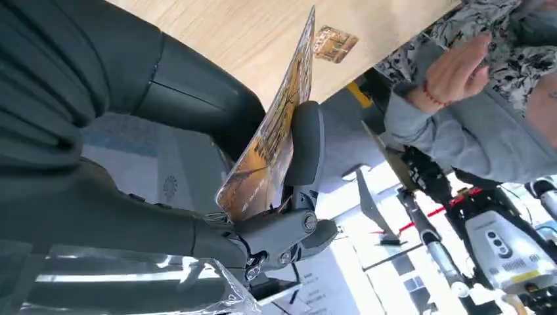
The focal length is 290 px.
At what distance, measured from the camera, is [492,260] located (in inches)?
54.38

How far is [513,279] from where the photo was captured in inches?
52.06

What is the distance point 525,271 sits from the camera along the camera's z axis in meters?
1.303

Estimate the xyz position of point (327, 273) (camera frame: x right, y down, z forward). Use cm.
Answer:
(84.2, 198.2, 491.1)

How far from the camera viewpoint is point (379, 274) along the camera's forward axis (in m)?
5.271

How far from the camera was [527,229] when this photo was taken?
1352 millimetres

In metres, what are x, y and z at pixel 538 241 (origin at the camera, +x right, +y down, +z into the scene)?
(1.220, 0.386, 1.321)

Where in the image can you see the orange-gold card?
(272,140)

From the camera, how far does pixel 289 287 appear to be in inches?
41.86

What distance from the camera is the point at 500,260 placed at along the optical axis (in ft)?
4.457

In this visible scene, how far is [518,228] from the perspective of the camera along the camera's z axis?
4.430 ft

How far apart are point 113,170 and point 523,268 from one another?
2.246 meters
